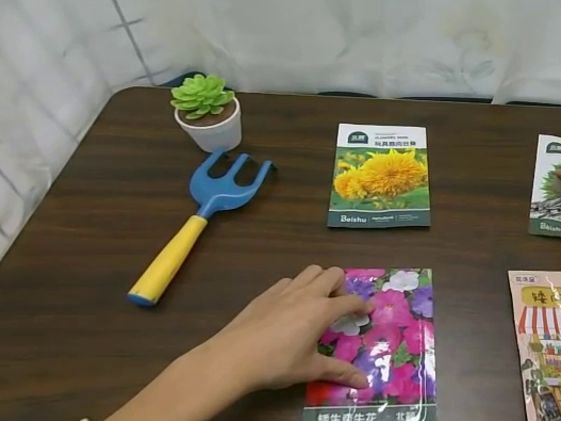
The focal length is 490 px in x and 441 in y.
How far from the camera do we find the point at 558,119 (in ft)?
2.000

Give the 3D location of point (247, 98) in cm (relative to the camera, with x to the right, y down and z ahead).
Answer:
(-4.7, -17.8, 74.3)

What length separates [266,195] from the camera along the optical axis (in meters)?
0.603

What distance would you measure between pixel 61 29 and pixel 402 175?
1.372 feet

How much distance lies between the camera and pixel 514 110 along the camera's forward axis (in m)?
0.620

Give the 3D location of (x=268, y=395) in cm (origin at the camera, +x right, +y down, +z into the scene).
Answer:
(-0.6, 17.6, 46.8)

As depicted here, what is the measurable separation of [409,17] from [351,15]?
71mm

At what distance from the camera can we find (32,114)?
0.625m

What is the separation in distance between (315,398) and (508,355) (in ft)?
0.576

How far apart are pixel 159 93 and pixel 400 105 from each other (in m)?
0.323

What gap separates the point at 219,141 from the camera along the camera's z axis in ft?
2.027

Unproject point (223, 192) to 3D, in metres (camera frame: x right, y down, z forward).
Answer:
(-0.058, -0.023, 0.582)

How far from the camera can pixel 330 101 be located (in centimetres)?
69.1

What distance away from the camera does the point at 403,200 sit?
555 millimetres

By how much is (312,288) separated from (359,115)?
12.23 inches

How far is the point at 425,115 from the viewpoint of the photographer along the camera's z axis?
2.075ft

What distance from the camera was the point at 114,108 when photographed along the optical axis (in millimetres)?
718
